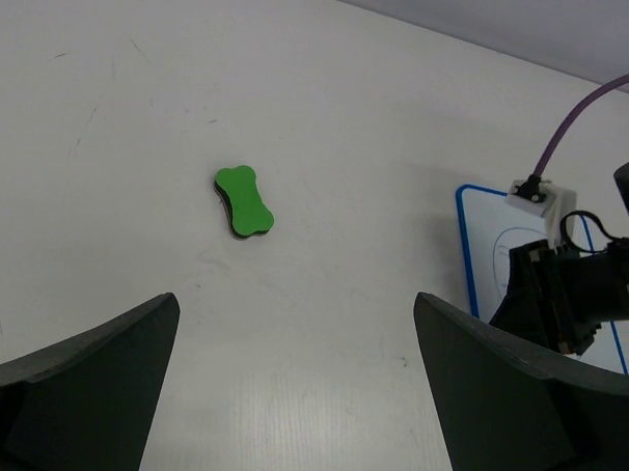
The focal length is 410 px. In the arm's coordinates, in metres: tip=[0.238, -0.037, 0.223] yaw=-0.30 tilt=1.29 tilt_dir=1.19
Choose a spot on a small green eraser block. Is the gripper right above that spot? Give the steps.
Small green eraser block: at (249, 217)
Where the gripper would land: (223, 371)
Gap right in the picture ≈ 0.012 m
Gap up in the picture ≈ 0.140 m
Picture right, in the arm's axes = (cos(yaw), sin(yaw)) = (cos(-0.30), sin(-0.30)) = (0.955, -0.296)
Picture up, in the arm's axes = (-sin(yaw), cos(yaw)) = (0.296, 0.955)
Move = gap right × picture right + gap up × picture up = 0.012 × (0.955, -0.296) + 0.140 × (0.296, 0.955) = (0.053, 0.130) m
Target = tip + move = (0.238, -0.037) + (0.053, 0.130) = (0.291, 0.093) m
Length of the move = √(0.053² + 0.130²) = 0.140 m
Lined up (within 0.02 m)? 0.140 ≥ 0.02, so no
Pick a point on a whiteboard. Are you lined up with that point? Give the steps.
Whiteboard: at (494, 227)
Where the gripper would land: (223, 371)
Gap right in the picture ≈ 0.314 m
Gap up in the picture ≈ 0.181 m
Picture right, in the arm's axes = (cos(yaw), sin(yaw)) = (cos(-0.30), sin(-0.30)) = (0.955, -0.296)
Picture up, in the arm's axes = (-sin(yaw), cos(yaw)) = (0.296, 0.955)
Move = gap right × picture right + gap up × picture up = 0.314 × (0.955, -0.296) + 0.181 × (0.296, 0.955) = (0.353, 0.080) m
Target = tip + move = (0.238, -0.037) + (0.353, 0.080) = (0.591, 0.043) m
Length of the move = √(0.353² + 0.080²) = 0.362 m
Lined up (within 0.02 m)? 0.362 ≥ 0.02, so no
